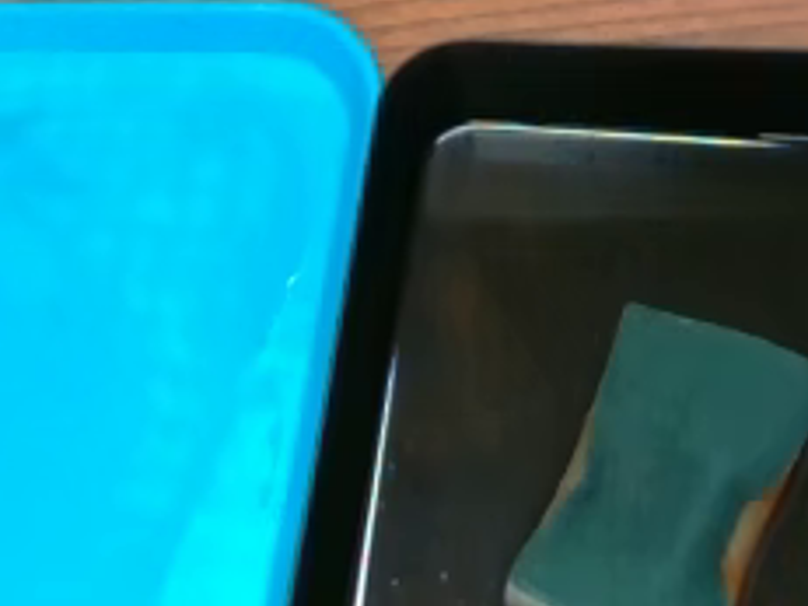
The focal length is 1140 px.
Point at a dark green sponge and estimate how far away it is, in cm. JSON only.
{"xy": [662, 495], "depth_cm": 29.3}
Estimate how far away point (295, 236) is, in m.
0.388
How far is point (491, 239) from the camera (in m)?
0.365
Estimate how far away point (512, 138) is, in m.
0.378
